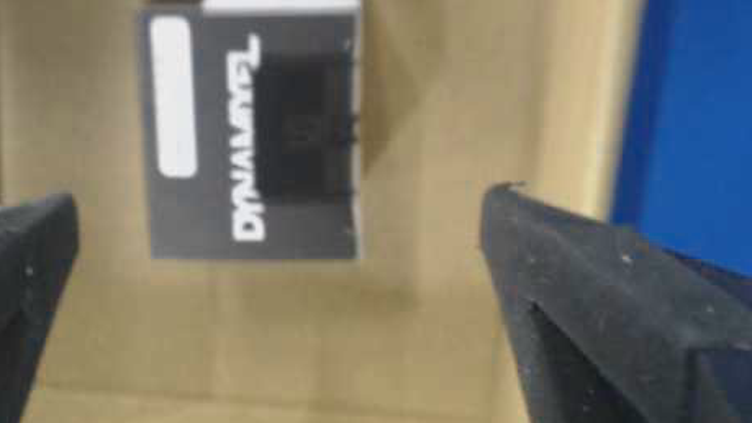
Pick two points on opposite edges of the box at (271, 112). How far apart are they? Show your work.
Real size ≈ 4.8 cm
Endpoints: (142, 111), (358, 114)
Size in pixels = √((358 - 142)² + (114 - 111)²) = 216 px
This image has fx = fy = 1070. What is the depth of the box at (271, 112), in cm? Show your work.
Depth = focal length · real size / size in pixels = 1070 · 4.8 / 216 = 23.8 cm
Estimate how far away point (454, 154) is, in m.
0.286
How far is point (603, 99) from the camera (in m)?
0.209
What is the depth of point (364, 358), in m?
0.308
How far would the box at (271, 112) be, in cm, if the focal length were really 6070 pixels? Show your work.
Depth = focal length · real size / size in pixels = 6070 · 4.8 / 216 = 134.9 cm
